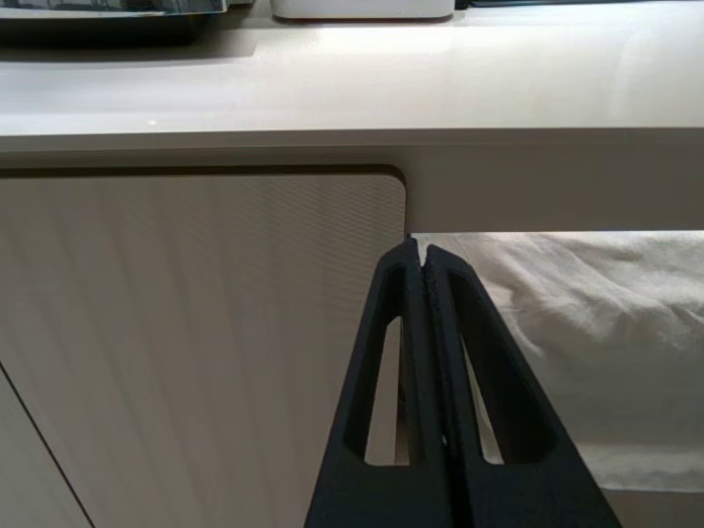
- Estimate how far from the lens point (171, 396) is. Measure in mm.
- Approx. 705 millimetres.
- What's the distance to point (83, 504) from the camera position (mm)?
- Approx. 854 millimetres.
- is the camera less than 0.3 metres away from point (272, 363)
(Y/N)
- N.
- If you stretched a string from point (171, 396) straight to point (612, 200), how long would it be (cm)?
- Approx. 47.9 centimetres.
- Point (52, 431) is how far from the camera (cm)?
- Approx. 74.9 centimetres.
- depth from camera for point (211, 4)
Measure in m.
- Approx. 0.589 metres.
